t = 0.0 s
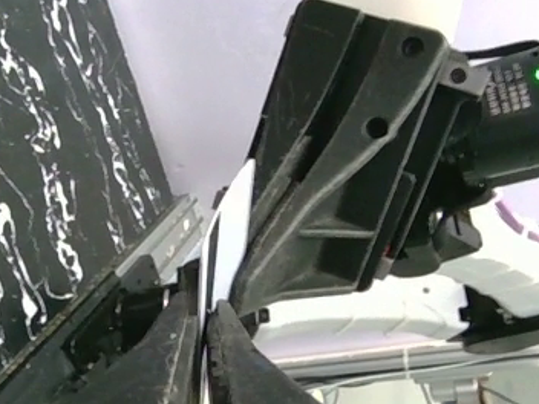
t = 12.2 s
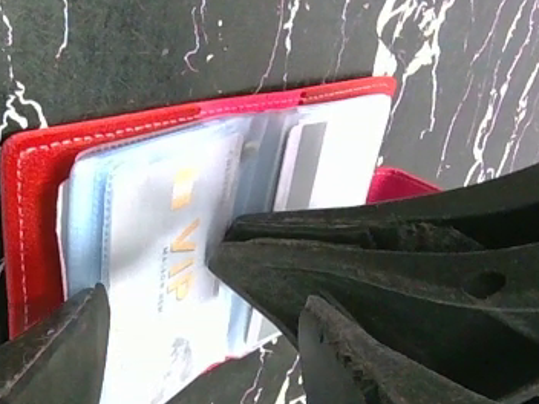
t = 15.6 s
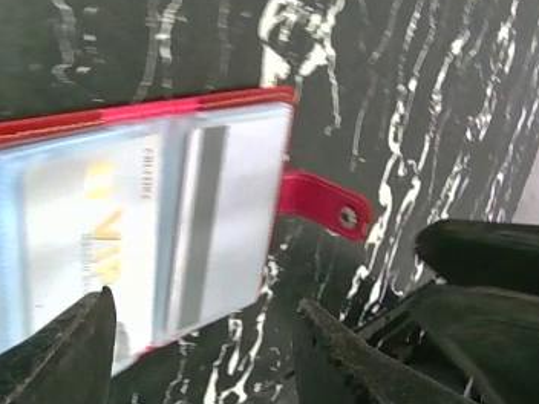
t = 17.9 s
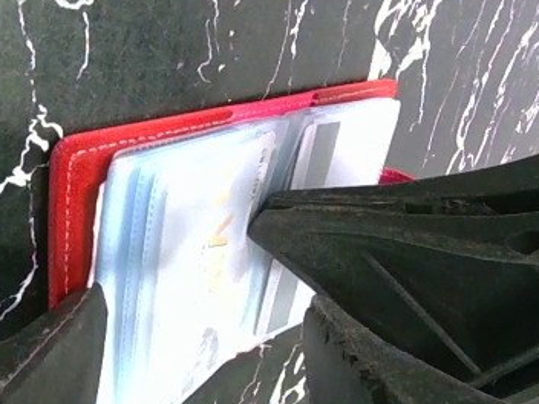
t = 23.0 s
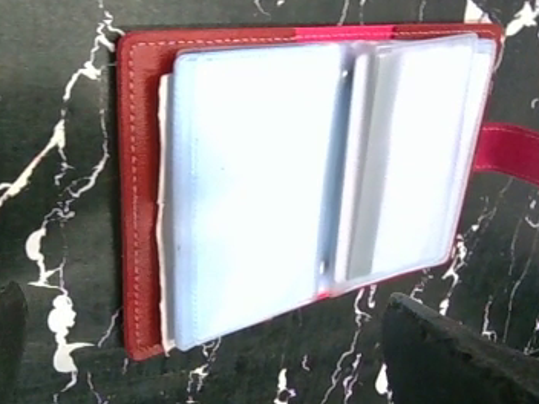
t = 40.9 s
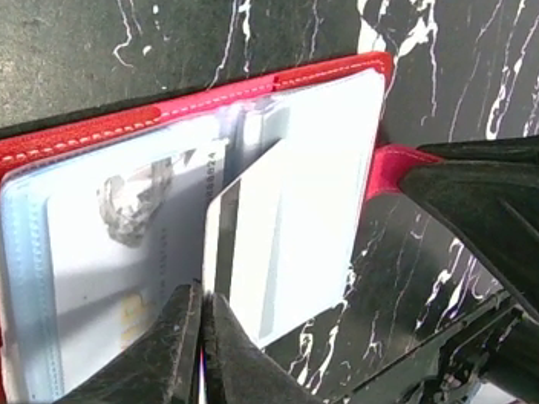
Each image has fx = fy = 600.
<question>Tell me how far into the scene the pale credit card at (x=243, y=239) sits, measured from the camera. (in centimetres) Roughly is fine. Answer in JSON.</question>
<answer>{"answer_cm": 18}</answer>
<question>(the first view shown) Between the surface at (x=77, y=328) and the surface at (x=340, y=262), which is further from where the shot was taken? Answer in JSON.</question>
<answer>{"answer": "surface at (x=77, y=328)"}</answer>
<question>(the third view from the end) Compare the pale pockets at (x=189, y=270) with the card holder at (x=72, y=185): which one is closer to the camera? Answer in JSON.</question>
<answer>{"answer": "card holder"}</answer>
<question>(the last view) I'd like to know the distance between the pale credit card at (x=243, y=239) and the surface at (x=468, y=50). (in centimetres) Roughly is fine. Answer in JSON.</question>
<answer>{"answer_cm": 14}</answer>
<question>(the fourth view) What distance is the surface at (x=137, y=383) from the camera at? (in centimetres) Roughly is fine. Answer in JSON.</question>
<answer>{"answer_cm": 17}</answer>
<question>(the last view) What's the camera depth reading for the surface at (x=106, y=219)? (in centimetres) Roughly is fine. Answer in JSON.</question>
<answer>{"answer_cm": 14}</answer>
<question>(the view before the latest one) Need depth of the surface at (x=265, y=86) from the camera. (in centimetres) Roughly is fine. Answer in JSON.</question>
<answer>{"answer_cm": 18}</answer>
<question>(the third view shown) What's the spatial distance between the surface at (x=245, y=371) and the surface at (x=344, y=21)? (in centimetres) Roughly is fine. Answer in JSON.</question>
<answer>{"answer_cm": 18}</answer>
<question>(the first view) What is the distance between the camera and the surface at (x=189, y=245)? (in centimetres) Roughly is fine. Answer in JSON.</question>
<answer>{"answer_cm": 81}</answer>
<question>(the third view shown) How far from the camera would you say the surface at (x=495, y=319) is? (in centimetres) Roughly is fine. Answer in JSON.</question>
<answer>{"answer_cm": 16}</answer>
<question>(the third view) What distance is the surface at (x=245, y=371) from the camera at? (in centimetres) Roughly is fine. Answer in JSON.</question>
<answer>{"answer_cm": 32}</answer>
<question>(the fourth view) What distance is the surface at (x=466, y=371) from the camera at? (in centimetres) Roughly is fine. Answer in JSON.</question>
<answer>{"answer_cm": 18}</answer>
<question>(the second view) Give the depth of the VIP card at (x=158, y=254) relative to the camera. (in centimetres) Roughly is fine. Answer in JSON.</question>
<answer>{"answer_cm": 16}</answer>
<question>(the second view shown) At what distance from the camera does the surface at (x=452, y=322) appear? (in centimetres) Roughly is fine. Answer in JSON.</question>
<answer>{"answer_cm": 15}</answer>
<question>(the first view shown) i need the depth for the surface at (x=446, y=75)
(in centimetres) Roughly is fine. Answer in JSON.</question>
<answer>{"answer_cm": 23}</answer>
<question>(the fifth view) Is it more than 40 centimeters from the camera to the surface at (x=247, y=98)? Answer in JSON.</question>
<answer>{"answer": false}</answer>
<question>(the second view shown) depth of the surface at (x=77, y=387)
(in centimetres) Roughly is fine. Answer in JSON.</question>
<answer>{"answer_cm": 11}</answer>
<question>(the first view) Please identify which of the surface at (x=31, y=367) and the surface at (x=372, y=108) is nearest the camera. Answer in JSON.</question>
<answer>{"answer": "surface at (x=372, y=108)"}</answer>
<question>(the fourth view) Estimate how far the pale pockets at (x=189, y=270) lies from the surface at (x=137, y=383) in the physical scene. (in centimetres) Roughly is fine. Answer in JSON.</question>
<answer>{"answer_cm": 4}</answer>
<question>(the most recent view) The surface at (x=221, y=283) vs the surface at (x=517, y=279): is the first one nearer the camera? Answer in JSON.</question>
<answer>{"answer": true}</answer>
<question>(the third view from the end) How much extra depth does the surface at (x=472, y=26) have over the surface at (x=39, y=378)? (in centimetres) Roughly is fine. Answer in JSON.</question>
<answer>{"answer_cm": 21}</answer>
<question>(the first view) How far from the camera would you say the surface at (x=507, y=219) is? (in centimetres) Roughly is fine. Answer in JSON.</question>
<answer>{"answer_cm": 45}</answer>
